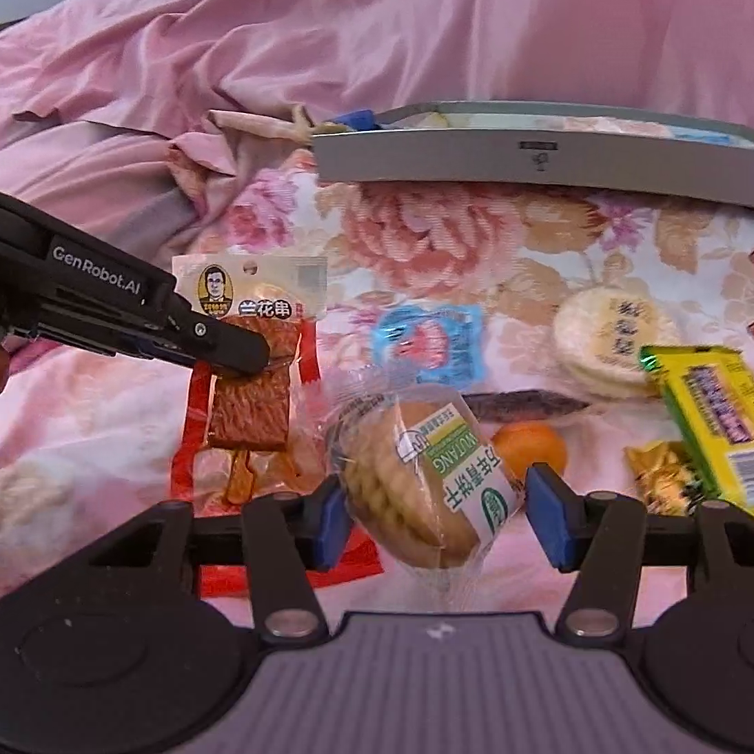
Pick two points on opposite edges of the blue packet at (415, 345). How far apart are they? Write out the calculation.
Real span ~ 6.5 cm
Edge pixels: (368, 343), (483, 348)
Span in pixels = sqrt((483 - 368)**2 + (348 - 343)**2) = 115 px
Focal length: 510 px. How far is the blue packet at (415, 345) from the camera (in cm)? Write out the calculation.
Depth = focal length * real span / span in pixels = 510 * 6.5 / 115 = 28.8 cm
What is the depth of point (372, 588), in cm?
16.4
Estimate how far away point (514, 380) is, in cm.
26.3
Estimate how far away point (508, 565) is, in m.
0.173
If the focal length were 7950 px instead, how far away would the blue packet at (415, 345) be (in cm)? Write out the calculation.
Depth = focal length * real span / span in pixels = 7950 * 6.5 / 115 = 449.3 cm
